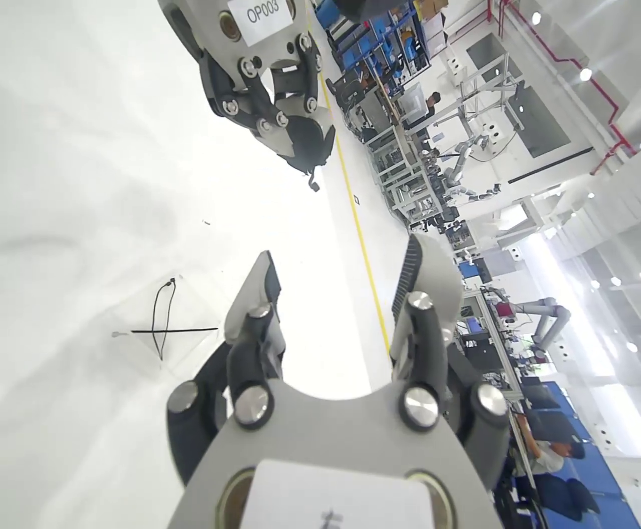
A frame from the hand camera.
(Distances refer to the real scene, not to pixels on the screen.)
> Tell me the distance between the point at 365,123 and the point at 354,43.
It's about 1.34 m.
> Tell me the distance between the point at 587,124 and the point at 455,245.
It's about 3.50 m.
> Tell me the distance between the point at 356,112 and the point at 349,268.
It's about 3.23 m.
> Work out how far the point at 455,245 is from the camera's viewpoint.
The point at 455,245 sits about 5.91 m away.
